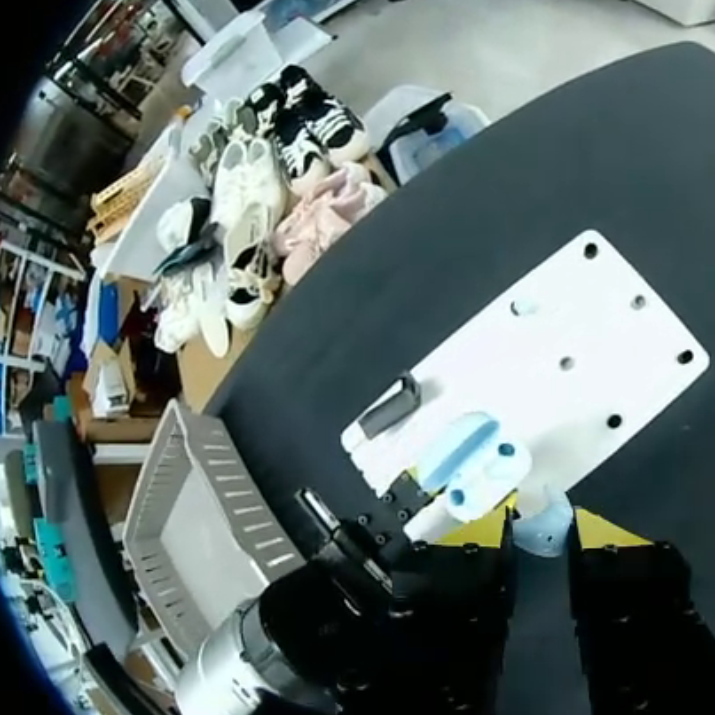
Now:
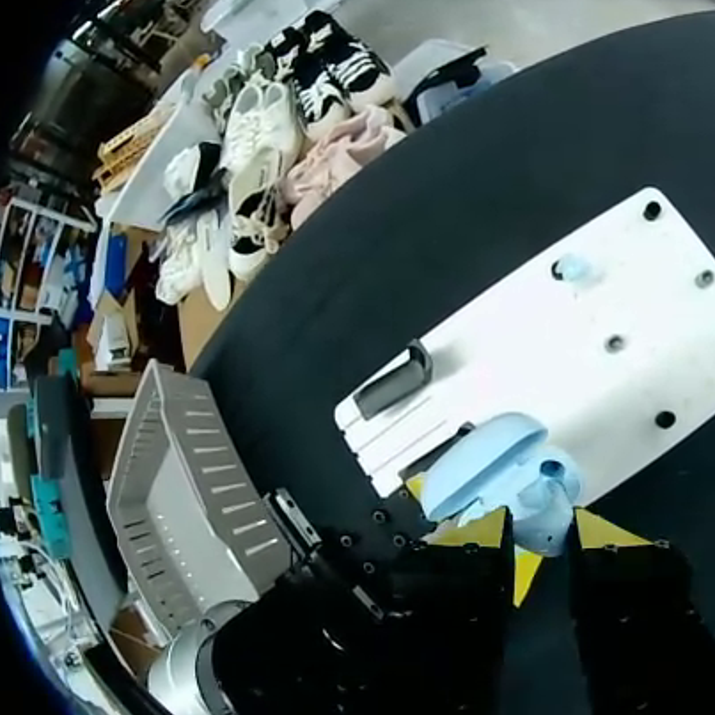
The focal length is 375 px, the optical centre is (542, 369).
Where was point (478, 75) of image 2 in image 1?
[445, 121]
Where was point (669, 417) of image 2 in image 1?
[617, 419]
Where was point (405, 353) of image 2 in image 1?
[398, 384]
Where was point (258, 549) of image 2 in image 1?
[276, 562]
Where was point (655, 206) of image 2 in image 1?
[593, 247]
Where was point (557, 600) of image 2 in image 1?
[541, 586]
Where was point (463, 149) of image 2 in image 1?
[434, 209]
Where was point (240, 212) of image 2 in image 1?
[235, 265]
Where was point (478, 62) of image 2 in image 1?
[444, 108]
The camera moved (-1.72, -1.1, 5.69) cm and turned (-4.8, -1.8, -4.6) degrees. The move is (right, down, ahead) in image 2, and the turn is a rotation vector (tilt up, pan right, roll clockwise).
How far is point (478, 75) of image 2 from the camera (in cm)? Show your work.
Match in image 1: (445, 121)
Lens distortion: too large to triangulate
Depth ≈ 82.0 cm
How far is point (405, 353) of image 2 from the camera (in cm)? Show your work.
Match in image 1: (398, 384)
Lens distortion: too large to triangulate
Depth ≈ 25.9 cm
